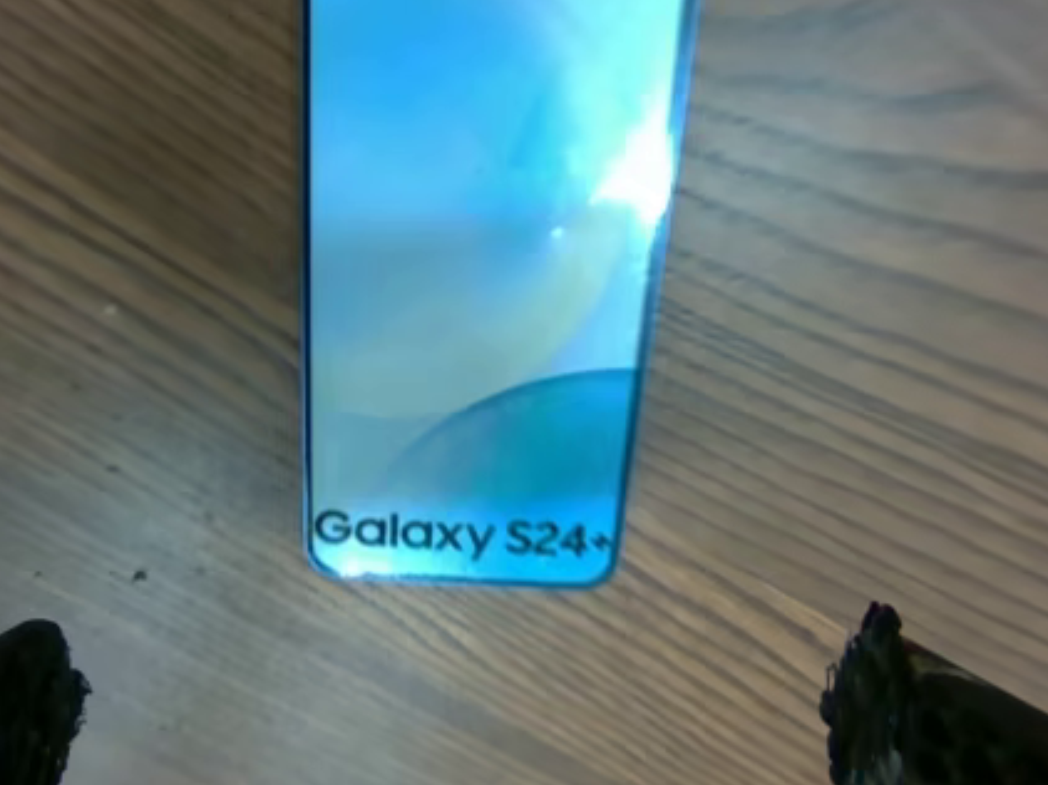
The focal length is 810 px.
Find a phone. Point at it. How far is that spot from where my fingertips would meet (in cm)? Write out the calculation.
Where the fingertips would meet: pixel (461, 670), depth ≈ 9.5 cm
Phone: pixel (502, 43), depth ≈ 15.4 cm
Ahead = object depth - fingertip depth = 15.4 - 9.5 = 5.9 cm
Right of the fingertips ≈ 0.7 cm
Down from the fingertips ≈ -9.9 cm
Total distance = √(ahead² + right² + down²) = √(5.9² + 0.7² + (-9.9)²) = 11.5 cm
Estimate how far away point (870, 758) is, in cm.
9.3
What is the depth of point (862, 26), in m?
0.162
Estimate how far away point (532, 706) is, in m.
0.218
